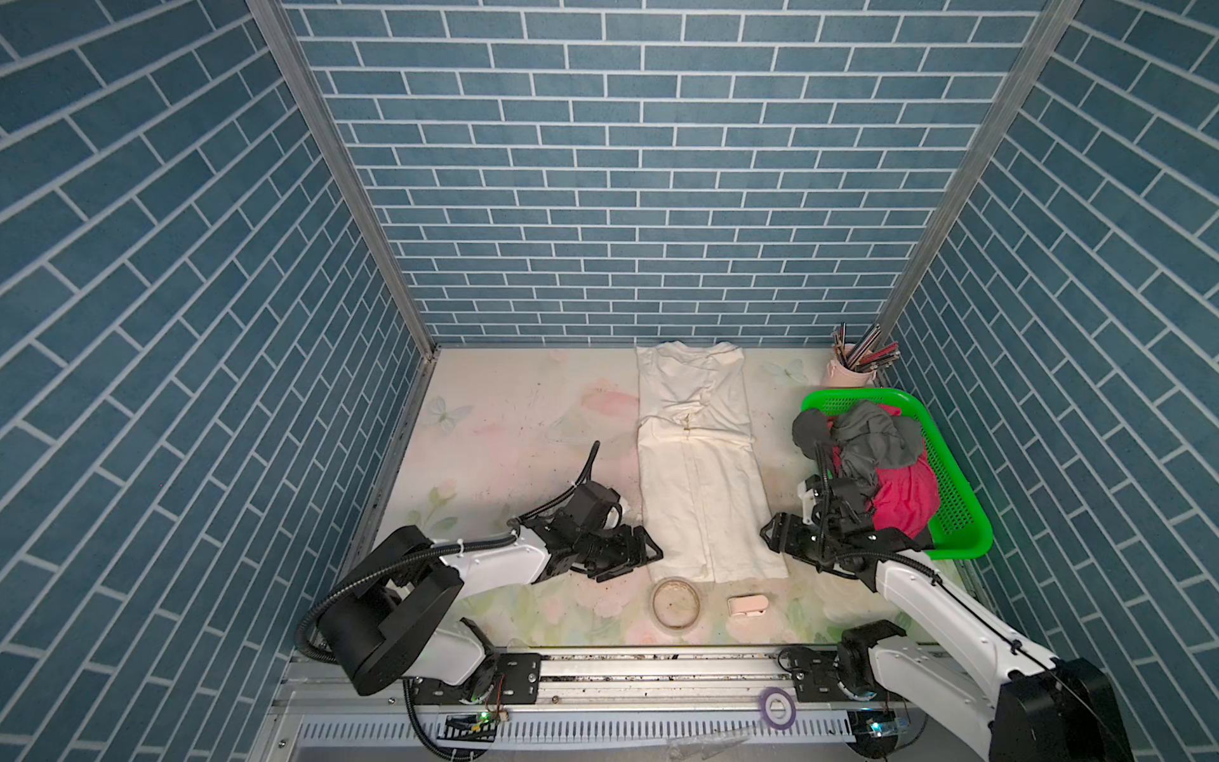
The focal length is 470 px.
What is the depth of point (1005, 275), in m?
0.836
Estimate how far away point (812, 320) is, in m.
1.221
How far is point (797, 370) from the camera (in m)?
1.202
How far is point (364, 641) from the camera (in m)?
0.429
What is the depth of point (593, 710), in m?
0.726
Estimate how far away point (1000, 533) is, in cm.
84.5
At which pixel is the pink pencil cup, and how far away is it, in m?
(837, 374), 1.062 m
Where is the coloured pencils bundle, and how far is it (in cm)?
(863, 354), 107.7 cm
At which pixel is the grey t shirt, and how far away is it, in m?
(875, 437), 0.909 m
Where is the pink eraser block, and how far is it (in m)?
(755, 605), 0.807 m
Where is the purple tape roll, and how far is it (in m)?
(768, 696), 0.729 m
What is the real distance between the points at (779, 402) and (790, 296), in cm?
26.2
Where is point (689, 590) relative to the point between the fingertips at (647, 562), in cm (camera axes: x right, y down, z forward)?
7.5, 4.4, -1.5
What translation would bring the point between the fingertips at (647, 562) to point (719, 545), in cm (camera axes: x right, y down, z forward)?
14.0, -1.5, 4.8
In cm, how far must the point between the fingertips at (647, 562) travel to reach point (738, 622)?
18.6
